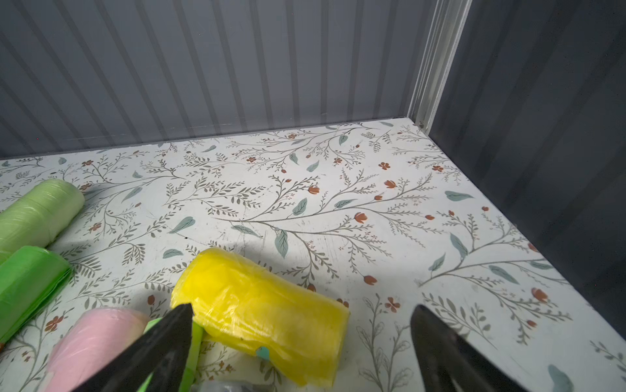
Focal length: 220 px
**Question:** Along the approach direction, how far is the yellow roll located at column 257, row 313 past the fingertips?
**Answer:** about 3.9 centimetres

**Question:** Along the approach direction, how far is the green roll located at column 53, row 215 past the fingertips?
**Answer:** about 15.2 centimetres

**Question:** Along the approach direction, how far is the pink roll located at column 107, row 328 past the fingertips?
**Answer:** about 3.2 centimetres

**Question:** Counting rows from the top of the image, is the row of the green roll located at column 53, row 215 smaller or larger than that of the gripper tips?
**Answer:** smaller

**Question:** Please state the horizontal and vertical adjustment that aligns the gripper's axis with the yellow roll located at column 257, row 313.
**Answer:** 3.3 centimetres to the left and 5.1 centimetres down

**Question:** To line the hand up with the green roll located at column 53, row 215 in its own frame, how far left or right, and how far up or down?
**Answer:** 29.3 centimetres to the left and 4.9 centimetres down

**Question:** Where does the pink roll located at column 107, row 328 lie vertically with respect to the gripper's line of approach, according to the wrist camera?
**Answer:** 5.7 centimetres down

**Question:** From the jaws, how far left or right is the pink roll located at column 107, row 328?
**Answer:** 13.5 centimetres to the left

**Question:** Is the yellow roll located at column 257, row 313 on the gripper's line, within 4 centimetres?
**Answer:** no

